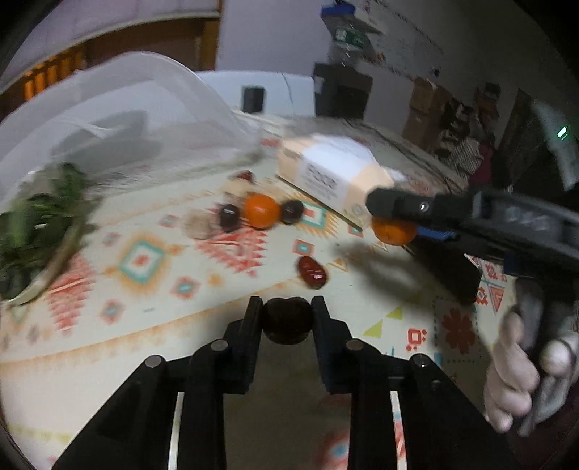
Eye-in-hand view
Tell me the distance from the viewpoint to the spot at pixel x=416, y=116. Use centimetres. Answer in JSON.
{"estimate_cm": 186}
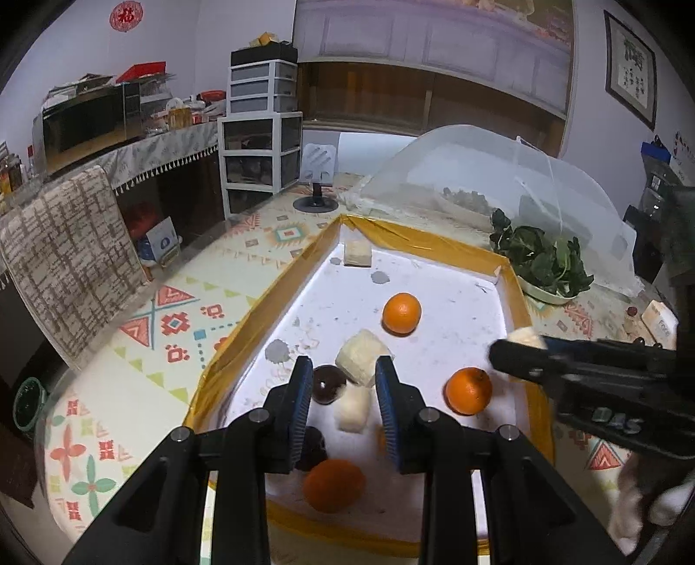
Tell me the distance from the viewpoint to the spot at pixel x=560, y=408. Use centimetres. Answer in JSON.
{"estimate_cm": 7}
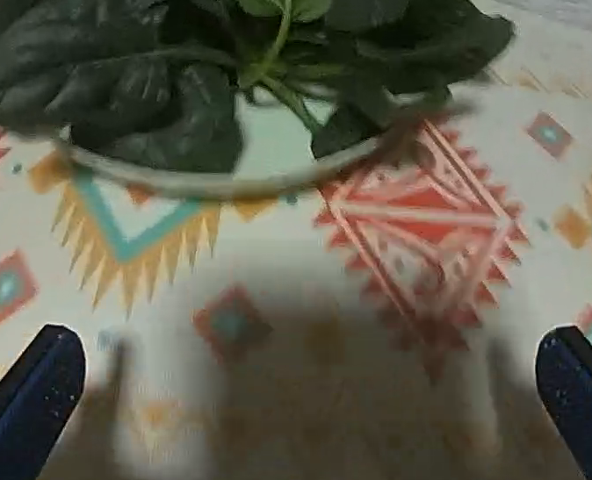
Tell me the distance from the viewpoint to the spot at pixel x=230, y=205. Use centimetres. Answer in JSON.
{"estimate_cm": 17}
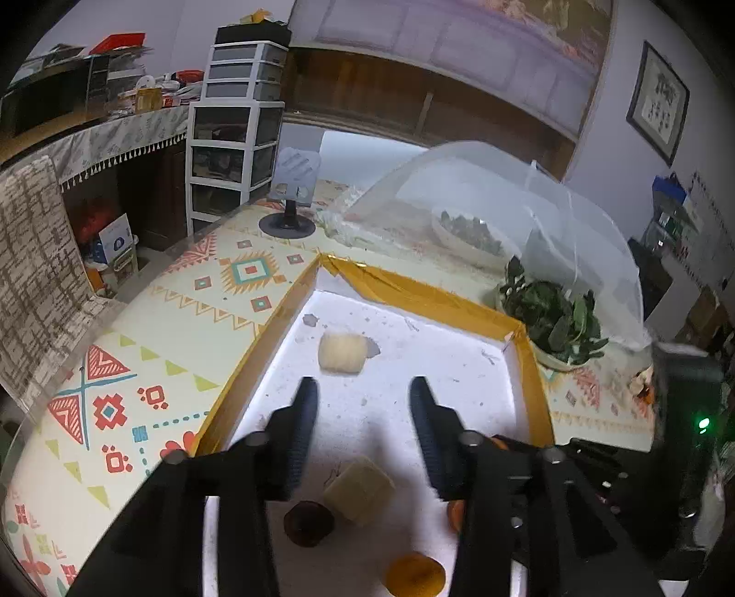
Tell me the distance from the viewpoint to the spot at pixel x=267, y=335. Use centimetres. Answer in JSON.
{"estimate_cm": 19}
